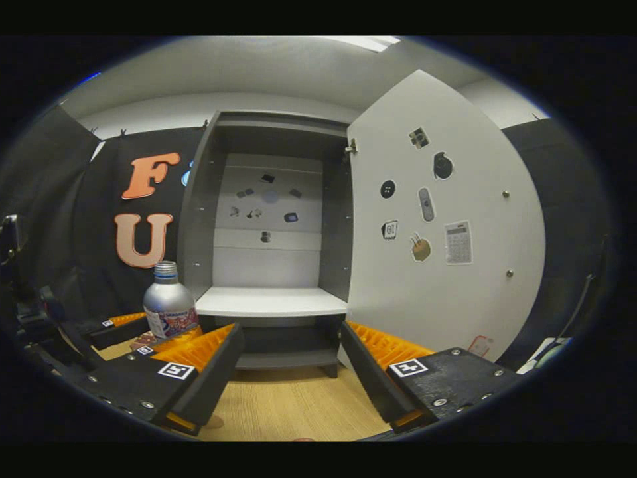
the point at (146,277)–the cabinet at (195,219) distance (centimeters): 62
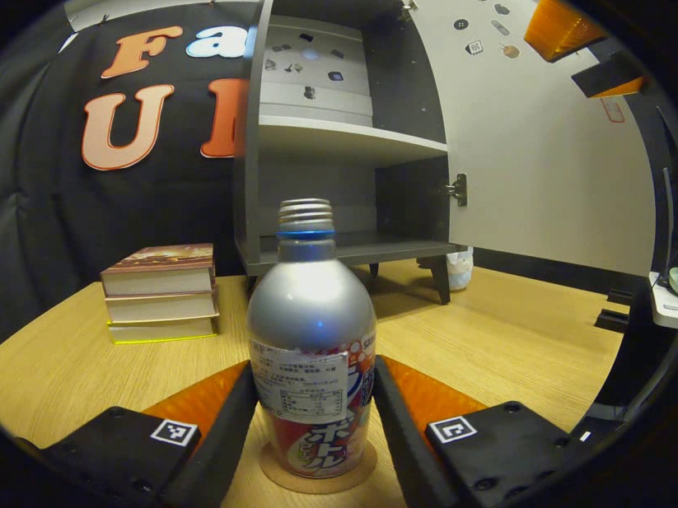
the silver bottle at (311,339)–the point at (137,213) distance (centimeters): 76
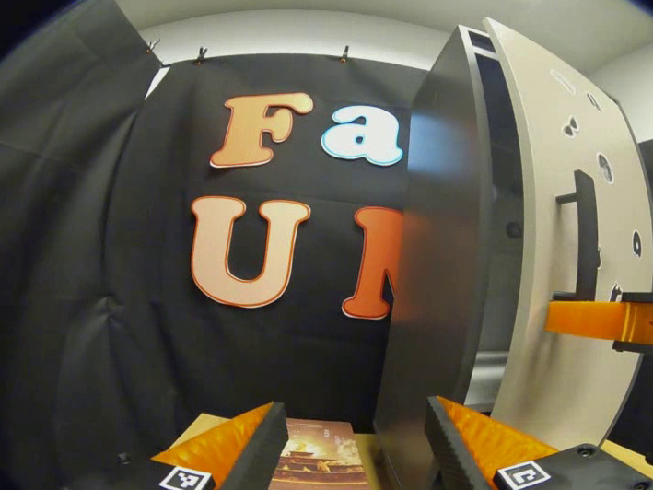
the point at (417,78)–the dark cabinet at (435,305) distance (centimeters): 93
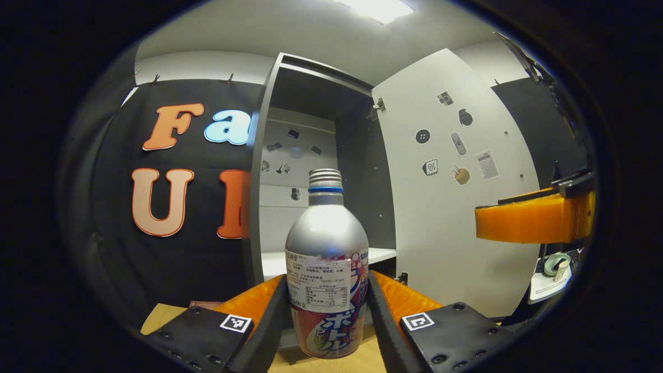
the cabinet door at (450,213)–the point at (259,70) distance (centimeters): 136
